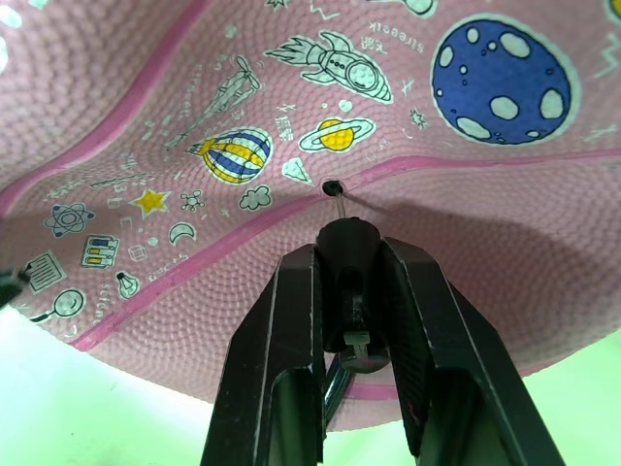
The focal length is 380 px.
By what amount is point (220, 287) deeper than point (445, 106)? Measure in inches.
1.3 inches
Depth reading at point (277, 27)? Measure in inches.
2.9 inches
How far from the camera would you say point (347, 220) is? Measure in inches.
3.9 inches
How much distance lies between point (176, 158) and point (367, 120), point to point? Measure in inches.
2.1 inches
